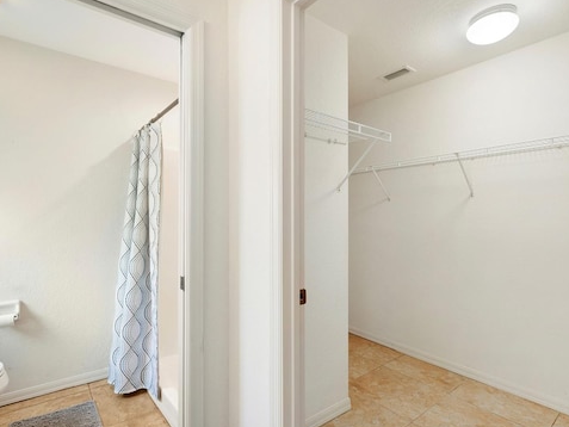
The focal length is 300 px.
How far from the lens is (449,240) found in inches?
103

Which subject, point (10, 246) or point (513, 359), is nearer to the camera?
point (10, 246)

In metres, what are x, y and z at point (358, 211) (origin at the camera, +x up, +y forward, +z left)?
(0.01, 3.26, -0.76)

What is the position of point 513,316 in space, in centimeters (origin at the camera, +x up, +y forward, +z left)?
(-75, 230, -163)

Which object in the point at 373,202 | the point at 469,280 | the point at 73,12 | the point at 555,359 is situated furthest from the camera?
the point at 373,202

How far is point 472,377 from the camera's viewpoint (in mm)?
2438

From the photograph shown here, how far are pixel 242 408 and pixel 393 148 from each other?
256cm

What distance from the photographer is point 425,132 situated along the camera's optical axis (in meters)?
2.77

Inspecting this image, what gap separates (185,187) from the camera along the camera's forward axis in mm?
1251

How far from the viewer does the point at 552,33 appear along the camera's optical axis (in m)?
2.14

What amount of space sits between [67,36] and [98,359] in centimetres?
234

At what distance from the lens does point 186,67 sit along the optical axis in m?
1.26

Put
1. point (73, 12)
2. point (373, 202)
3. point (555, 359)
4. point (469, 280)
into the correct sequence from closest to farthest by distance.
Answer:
point (73, 12)
point (555, 359)
point (469, 280)
point (373, 202)

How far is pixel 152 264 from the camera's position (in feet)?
6.33

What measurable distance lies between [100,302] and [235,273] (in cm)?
154

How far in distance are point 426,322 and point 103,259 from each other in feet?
9.11

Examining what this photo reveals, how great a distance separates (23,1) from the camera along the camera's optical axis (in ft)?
5.12

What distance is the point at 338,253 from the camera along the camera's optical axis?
1.99 meters

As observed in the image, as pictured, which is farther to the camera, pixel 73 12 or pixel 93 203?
pixel 93 203

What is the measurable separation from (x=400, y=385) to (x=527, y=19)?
2.56 m

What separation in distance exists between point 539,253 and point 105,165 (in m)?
3.21

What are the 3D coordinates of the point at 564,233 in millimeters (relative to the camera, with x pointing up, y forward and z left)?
(-134, 2118, -1803)
